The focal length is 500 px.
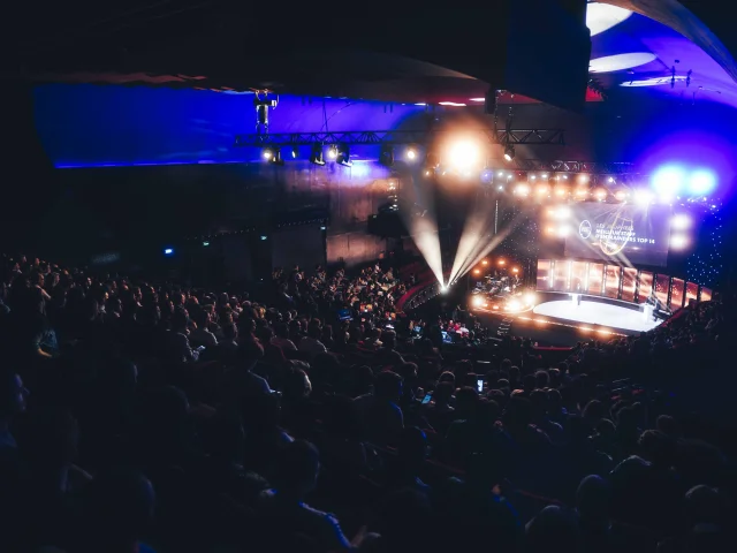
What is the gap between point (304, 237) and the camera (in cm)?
1833

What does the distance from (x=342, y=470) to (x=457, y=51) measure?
239 cm

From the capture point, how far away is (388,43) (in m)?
2.69

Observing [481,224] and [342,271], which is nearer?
[342,271]

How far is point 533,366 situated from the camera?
31.4ft

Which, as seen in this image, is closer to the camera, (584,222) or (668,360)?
(668,360)

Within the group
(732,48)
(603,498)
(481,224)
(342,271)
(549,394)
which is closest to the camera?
(603,498)

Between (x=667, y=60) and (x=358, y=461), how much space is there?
746cm

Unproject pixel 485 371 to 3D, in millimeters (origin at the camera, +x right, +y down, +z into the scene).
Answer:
(2161, 1757, 9203)

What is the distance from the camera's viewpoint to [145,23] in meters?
4.03

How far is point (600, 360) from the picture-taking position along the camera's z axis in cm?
905

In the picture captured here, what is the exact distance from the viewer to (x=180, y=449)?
256cm

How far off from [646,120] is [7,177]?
16.5 m

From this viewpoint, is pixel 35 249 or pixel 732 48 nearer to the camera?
pixel 732 48

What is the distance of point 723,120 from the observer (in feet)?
40.7

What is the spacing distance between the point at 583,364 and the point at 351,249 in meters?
12.5

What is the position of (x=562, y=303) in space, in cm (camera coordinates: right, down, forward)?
(827, 115, 2122)

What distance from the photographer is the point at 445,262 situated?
2338 centimetres

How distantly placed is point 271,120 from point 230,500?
1539cm

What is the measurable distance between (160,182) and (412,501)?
1373 cm

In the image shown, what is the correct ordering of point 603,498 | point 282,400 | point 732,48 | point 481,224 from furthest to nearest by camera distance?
point 481,224 → point 282,400 → point 732,48 → point 603,498

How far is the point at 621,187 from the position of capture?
16.5 metres

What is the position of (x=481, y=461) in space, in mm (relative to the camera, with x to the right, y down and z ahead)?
(582, 948, 2553)
